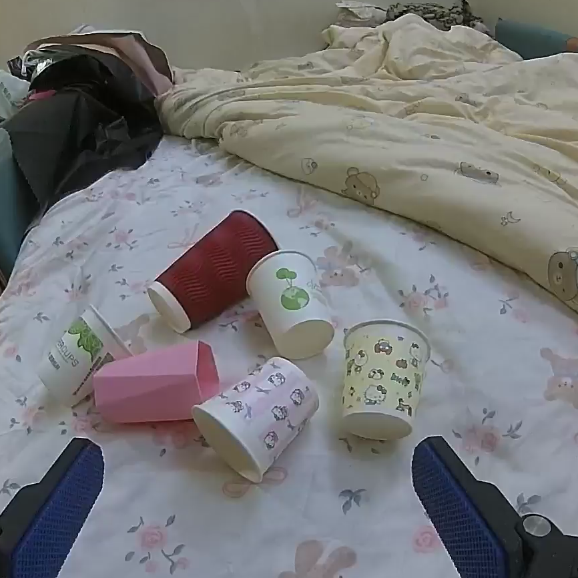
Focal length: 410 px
[request] From the camera's view, which side of the yellow cartoon cup at (386, 356) should I push, left or right, to slide it away from the red ribbed cup at (205, 280)?
[reply] Left
[request] After the red ribbed cup at (205, 280) and the yellow cartoon cup at (386, 356) trade places, the yellow cartoon cup at (386, 356) ends up on which side of where it started in the image, right or left?
[reply] Left
